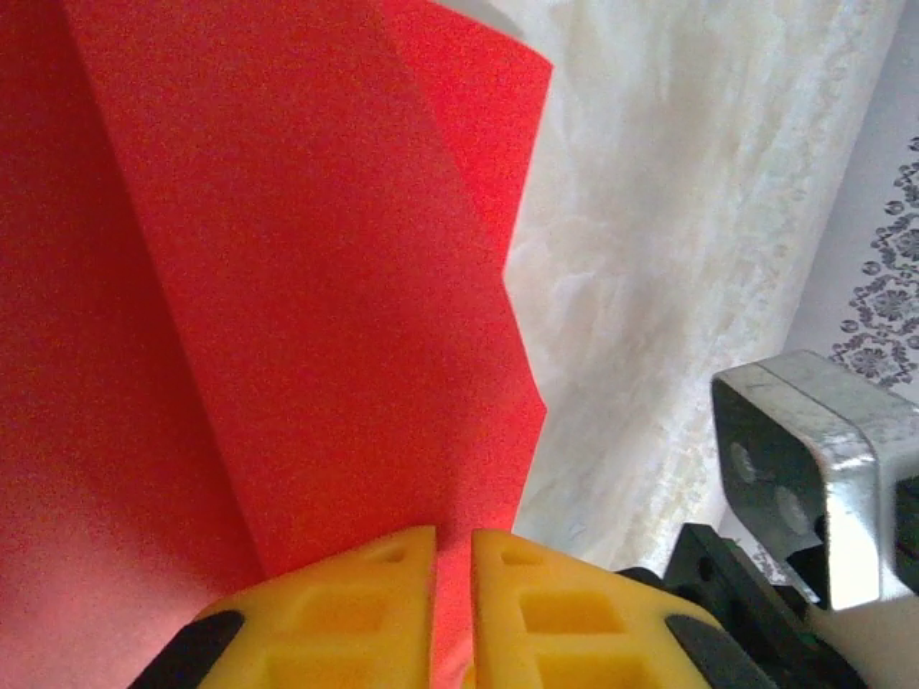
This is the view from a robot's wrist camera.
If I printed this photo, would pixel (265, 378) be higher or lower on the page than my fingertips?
higher

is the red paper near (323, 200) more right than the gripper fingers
no

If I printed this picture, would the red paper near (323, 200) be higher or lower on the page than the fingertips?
higher

